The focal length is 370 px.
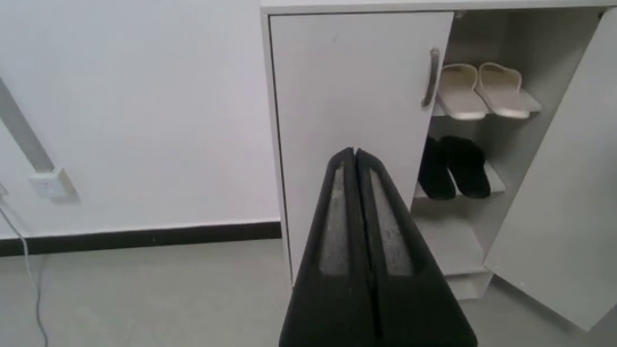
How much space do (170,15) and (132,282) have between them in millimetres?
618

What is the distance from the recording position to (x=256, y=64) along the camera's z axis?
0.672m

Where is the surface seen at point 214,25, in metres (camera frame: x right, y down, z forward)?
(-0.155, -0.245, 0.628)

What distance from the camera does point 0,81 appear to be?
67.0 cm

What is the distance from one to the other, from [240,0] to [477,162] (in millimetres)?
520

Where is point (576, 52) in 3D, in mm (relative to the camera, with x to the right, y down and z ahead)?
(363, -163, 488)

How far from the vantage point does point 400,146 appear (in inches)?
20.47

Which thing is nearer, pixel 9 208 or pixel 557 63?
pixel 557 63

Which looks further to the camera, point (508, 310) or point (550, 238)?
point (508, 310)

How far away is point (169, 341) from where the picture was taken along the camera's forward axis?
0.793 meters

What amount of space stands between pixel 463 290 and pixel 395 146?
506 millimetres

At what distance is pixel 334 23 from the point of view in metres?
0.397

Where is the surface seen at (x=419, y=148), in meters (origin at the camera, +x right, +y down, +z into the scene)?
(0.158, -0.036, 0.525)

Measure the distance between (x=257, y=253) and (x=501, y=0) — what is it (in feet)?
2.463

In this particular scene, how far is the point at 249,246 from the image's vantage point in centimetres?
96.2

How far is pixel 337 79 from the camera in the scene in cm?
44.1

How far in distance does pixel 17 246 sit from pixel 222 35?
763 millimetres

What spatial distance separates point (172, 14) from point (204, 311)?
60.9 centimetres

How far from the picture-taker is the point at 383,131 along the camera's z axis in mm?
500

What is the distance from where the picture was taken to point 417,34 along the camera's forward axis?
1.365ft

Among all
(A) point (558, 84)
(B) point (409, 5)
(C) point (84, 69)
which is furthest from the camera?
(C) point (84, 69)

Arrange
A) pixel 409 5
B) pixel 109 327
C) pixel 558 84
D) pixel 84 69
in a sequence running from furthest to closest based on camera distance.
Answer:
pixel 109 327 → pixel 84 69 → pixel 558 84 → pixel 409 5

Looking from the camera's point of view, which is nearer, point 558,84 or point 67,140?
point 558,84
